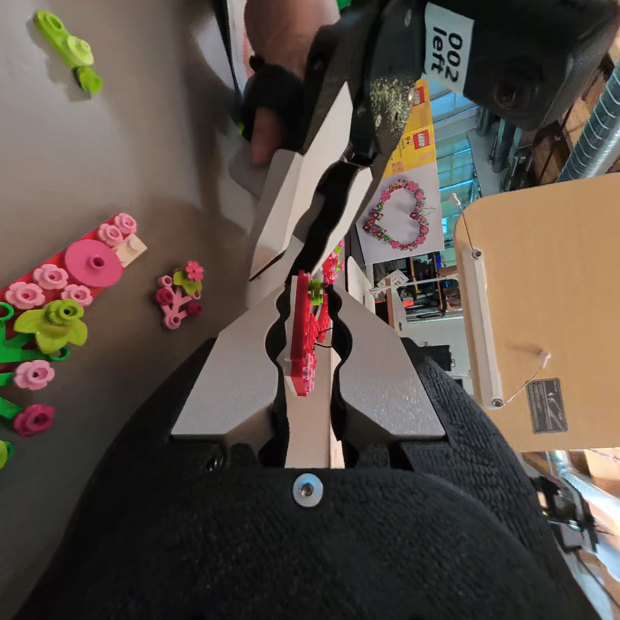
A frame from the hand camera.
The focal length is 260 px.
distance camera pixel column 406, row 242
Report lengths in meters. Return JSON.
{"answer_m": 0.463}
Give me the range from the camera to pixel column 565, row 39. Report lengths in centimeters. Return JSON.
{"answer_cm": 9.8}
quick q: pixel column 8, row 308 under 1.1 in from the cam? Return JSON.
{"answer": false}
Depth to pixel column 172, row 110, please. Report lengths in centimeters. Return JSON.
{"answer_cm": 13.7}
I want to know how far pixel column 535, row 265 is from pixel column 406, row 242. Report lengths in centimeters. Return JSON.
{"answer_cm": 18.6}
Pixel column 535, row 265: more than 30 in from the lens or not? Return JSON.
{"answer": false}
